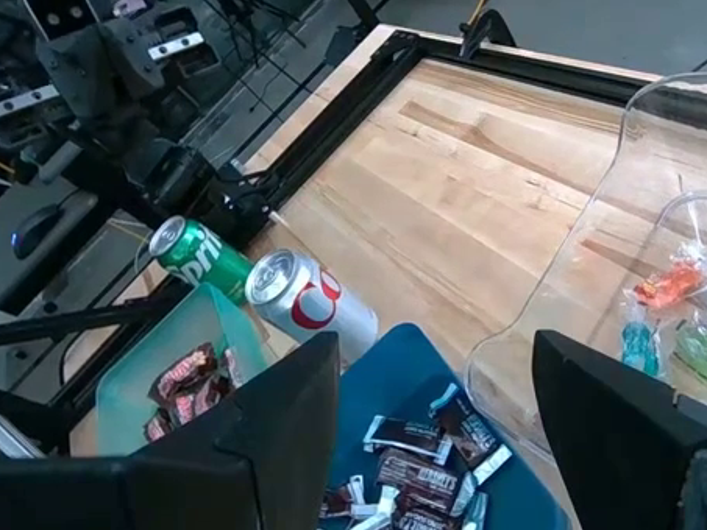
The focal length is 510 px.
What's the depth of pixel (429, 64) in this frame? 27.4 inches
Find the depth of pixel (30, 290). 41.7 inches
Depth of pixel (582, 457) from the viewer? 3.2 inches
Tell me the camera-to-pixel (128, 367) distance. 24.6 inches
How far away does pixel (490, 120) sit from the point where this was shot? 22.0 inches
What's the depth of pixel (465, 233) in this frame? 19.3 inches
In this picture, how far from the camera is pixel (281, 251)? 17.4 inches
